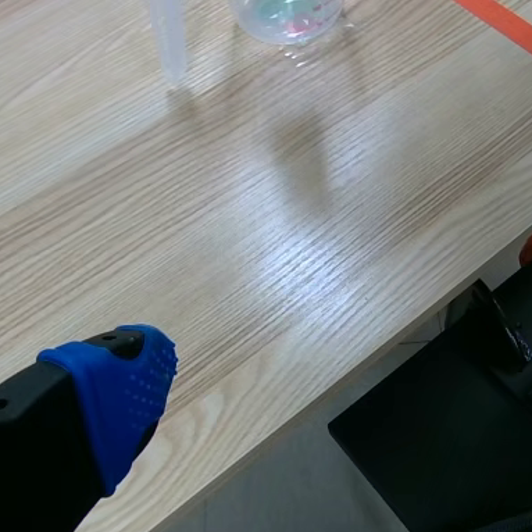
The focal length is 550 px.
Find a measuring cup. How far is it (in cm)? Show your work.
Pixel: (282, 14)
Endpoints: (235, 13), (339, 13)
Span in the image = 339 - 235 = 104 px
True span ≈ 6.6 cm
Depth = focal length × true span / span in the image = 550 × 6.6 / 104 = 34.9 cm
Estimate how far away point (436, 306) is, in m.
0.28
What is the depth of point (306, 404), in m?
0.26
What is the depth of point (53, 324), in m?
0.28
